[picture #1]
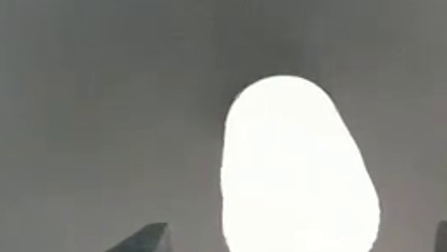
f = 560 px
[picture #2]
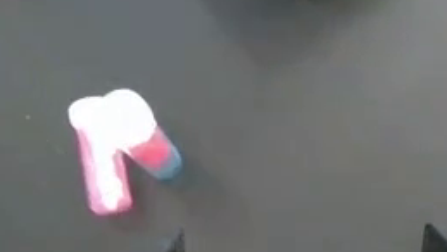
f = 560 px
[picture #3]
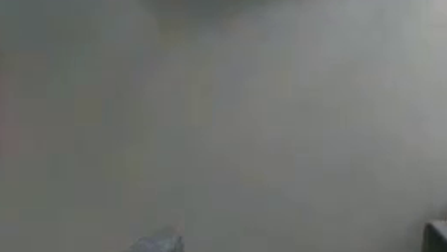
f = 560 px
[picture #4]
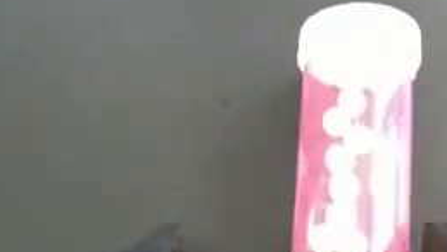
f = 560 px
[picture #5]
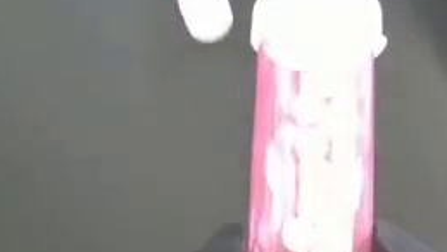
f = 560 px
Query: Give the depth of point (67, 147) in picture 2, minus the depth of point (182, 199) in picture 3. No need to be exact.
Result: 7 centimeters
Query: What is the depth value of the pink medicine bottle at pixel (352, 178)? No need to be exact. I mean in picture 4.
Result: roughly 10 centimeters
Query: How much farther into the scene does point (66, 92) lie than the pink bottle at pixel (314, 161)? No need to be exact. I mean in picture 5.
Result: roughly 23 centimeters
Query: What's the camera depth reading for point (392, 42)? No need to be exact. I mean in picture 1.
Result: roughly 15 centimeters
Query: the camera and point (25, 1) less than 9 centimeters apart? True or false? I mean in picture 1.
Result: false
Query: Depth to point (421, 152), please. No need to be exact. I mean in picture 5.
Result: roughly 26 centimeters
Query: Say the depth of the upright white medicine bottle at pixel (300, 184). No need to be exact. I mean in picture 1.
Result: roughly 11 centimeters
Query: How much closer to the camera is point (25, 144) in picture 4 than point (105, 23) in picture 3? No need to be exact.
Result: 19 centimeters
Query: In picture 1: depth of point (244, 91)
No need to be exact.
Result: roughly 16 centimeters
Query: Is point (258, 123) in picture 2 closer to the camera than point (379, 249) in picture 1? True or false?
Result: false
